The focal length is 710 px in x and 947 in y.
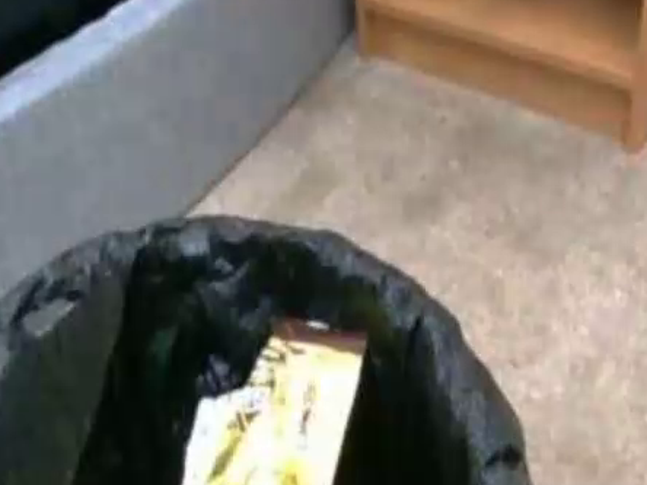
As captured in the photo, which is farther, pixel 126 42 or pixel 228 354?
pixel 126 42

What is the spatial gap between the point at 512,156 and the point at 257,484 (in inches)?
22.92

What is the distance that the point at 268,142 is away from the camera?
0.902m

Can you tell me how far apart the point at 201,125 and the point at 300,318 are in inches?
20.12

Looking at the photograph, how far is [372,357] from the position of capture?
31.6 cm

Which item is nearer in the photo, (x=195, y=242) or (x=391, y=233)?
(x=195, y=242)

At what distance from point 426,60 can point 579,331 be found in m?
0.406

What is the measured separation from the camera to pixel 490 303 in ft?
2.220

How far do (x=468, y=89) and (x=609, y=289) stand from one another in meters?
0.324

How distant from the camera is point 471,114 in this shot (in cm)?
88.6

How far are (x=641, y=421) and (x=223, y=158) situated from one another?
0.512 m

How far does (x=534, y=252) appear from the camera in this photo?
0.712 metres

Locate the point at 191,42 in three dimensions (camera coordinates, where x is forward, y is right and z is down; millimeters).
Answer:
(782, -141, -160)

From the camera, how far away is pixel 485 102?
89.5cm

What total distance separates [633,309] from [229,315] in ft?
1.472

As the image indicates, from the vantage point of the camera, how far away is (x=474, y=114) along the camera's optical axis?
0.885m

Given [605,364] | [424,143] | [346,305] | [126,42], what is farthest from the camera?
[424,143]

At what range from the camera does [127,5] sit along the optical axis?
747 millimetres

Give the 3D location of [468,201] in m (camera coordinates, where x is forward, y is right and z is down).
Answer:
(0.777, 0.160, -0.033)

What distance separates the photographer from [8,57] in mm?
686

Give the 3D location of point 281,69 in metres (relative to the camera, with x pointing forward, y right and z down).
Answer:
(0.911, -0.051, -0.163)

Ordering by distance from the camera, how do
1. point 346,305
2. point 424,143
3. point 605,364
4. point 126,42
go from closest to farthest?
point 346,305 → point 605,364 → point 126,42 → point 424,143

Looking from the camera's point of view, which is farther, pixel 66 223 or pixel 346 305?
pixel 66 223
